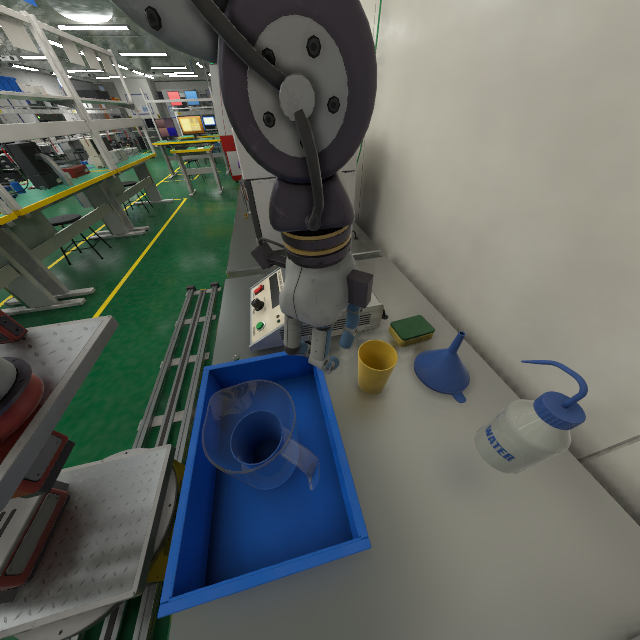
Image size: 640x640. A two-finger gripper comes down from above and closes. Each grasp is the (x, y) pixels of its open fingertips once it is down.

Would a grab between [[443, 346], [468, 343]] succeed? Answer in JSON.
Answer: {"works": true}

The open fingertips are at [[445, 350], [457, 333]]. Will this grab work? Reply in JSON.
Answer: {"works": true}

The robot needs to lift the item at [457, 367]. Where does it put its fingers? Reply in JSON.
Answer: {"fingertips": [[443, 331], [470, 362]]}

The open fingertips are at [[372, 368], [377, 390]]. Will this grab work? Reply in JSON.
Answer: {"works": true}

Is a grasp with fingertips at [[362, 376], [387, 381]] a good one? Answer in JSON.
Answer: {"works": false, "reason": "finger_hits_object"}

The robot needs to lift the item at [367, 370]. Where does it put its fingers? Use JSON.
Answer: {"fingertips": [[353, 366], [394, 383]]}

